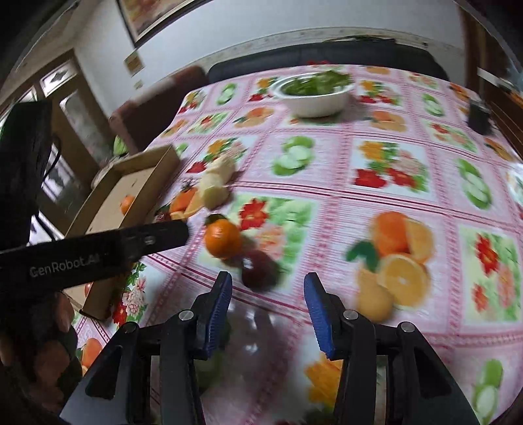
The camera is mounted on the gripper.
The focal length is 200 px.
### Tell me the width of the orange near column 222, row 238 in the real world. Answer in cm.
3.2 cm, roughly.

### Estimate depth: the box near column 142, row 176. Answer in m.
The camera is 0.335 m from the box near column 142, row 176.

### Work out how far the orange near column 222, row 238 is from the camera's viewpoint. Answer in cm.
15.9 cm from the camera.

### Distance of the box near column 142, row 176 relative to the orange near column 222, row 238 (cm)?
About 29.4 cm, straight-line.

